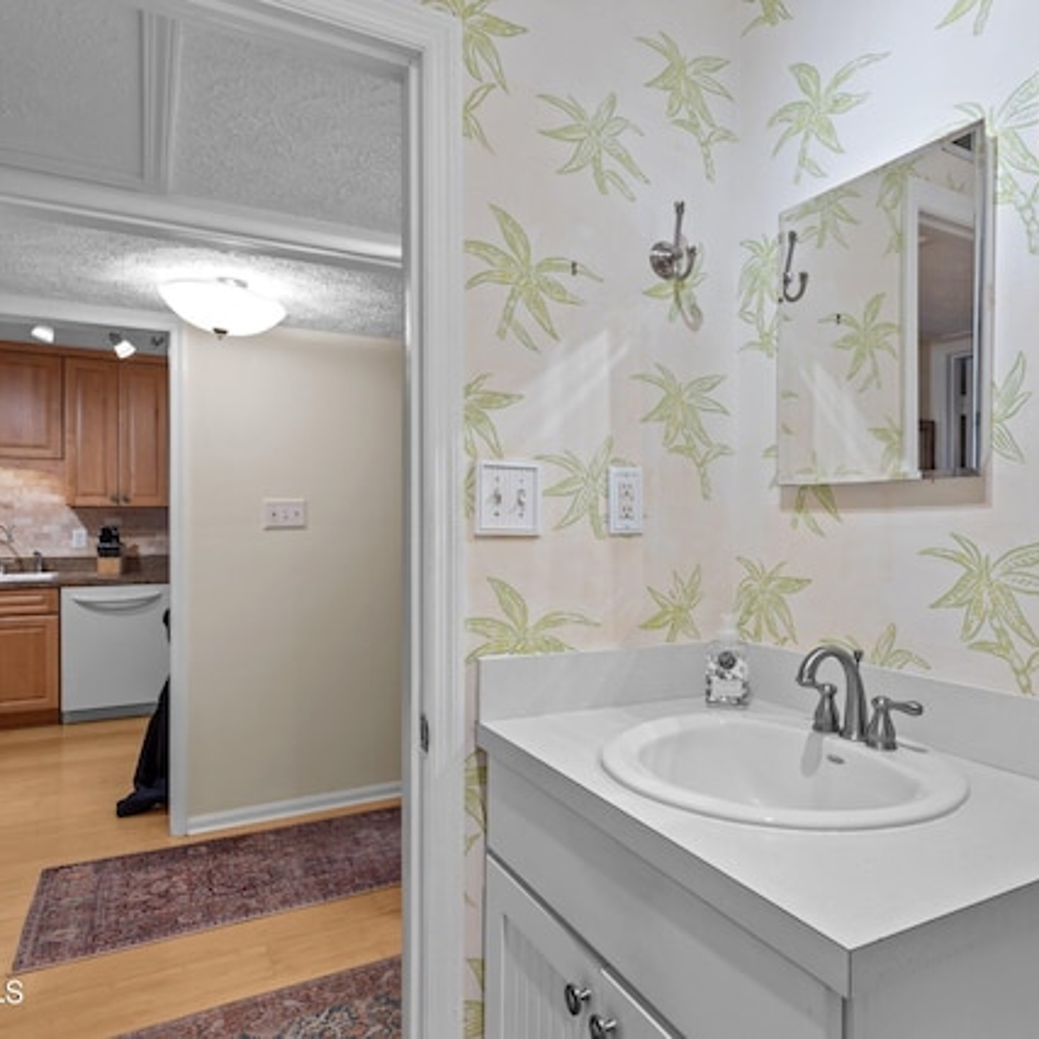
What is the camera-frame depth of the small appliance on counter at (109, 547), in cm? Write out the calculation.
Edges: (109, 524), (109, 577)
True size parallel to the image plane ≈ 35.0 cm
Size in the image = 577 - 524 = 53 px
Focal length ≈ 760 px
Depth = focal length × true size / size in the image = 760 × 35.0 / 53 = 501.9 cm
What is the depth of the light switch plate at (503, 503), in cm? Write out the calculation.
Edges: (507, 461), (507, 537)
True size parallel to the image plane ≈ 13.0 cm
Size in the image = 537 - 461 = 76 px
Depth = focal length × true size / size in the image = 760 × 13.0 / 76 = 130.0 cm
